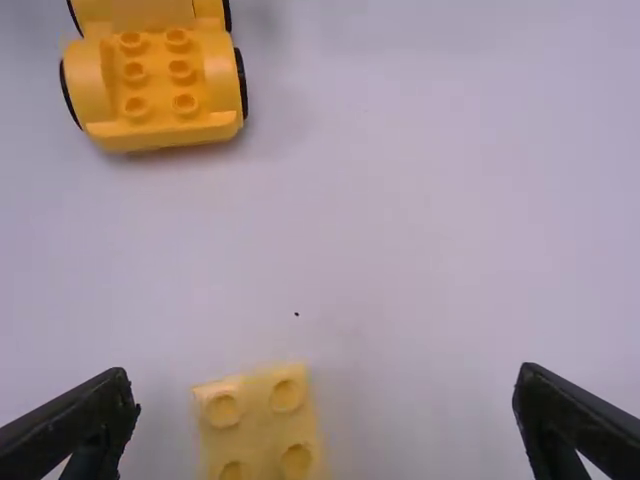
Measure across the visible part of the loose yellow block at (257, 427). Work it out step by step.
True span ≈ 3.1 cm
Edge pixels: (199, 435), (316, 419)
Span in the image = √((316 - 199)² + (435 - 419)²) = 118 px
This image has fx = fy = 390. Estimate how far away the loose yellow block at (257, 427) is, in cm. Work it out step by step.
Distance from the camera = focal length × true span / span in the image = 390 × 3.1 / 118 = 10.2 cm
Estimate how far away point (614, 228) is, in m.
0.173
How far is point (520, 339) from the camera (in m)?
0.146
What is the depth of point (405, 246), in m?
0.154
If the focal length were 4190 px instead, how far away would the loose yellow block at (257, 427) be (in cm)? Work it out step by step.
Distance from the camera = focal length × true span / span in the image = 4190 × 3.1 / 118 = 110.1 cm
